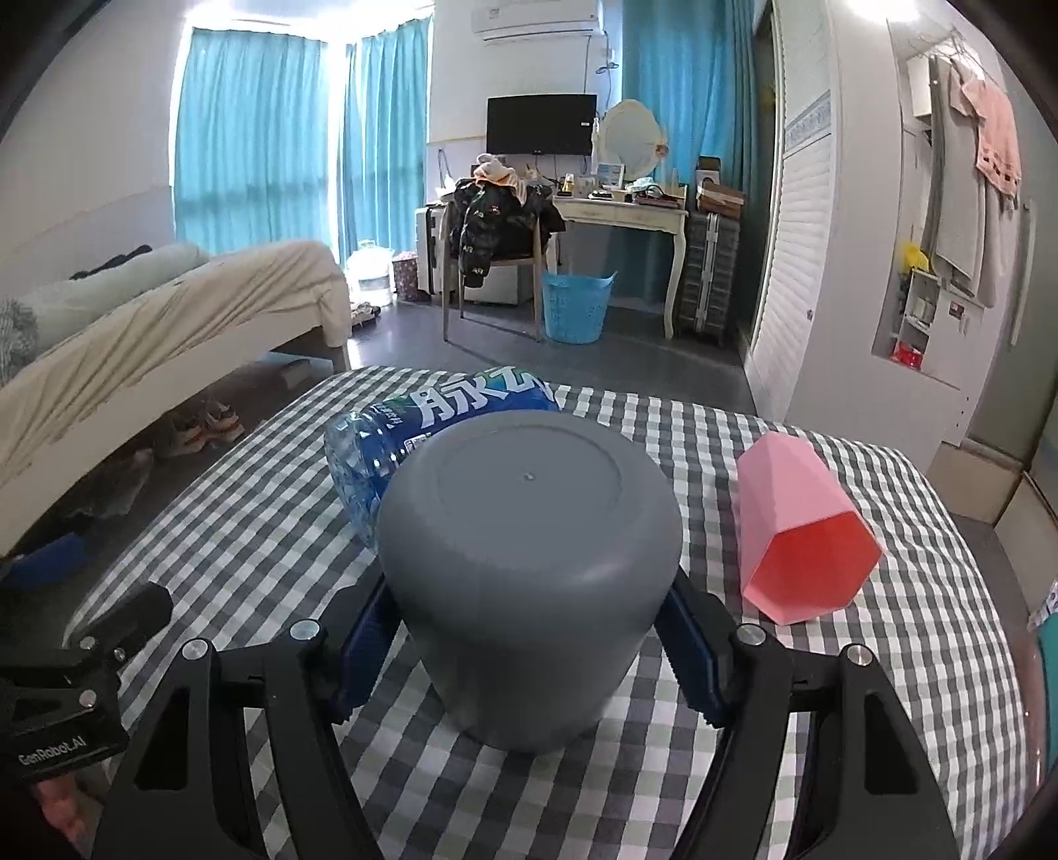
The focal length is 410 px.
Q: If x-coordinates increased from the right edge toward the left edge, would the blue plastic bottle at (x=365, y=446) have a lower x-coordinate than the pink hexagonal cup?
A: no
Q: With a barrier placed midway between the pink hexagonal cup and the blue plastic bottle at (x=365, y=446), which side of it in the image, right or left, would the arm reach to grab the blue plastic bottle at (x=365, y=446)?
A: left
